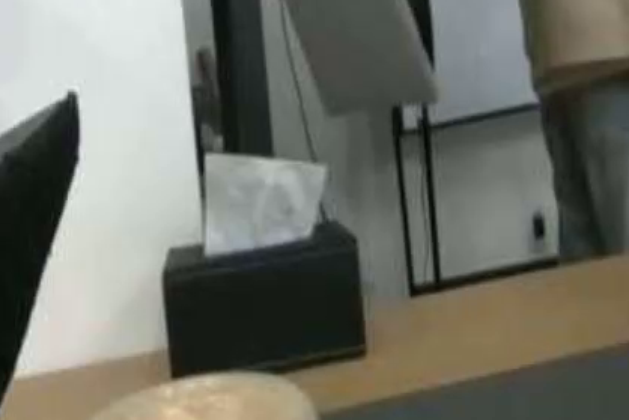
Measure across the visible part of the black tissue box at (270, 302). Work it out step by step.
Real span ≈ 19.7 cm
Opposite edges: (166, 320), (360, 287)
Span in the image = √((360 - 166)² + (320 - 287)²) = 197 px
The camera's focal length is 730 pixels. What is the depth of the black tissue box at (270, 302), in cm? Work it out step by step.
Depth = focal length × real span / span in the image = 730 × 19.7 / 197 = 73.0 cm
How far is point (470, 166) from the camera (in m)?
3.129
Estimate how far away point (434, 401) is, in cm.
61.4
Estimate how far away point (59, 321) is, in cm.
87.1
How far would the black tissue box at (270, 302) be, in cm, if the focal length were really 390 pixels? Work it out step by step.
Depth = focal length × real span / span in the image = 390 × 19.7 / 197 = 39.0 cm
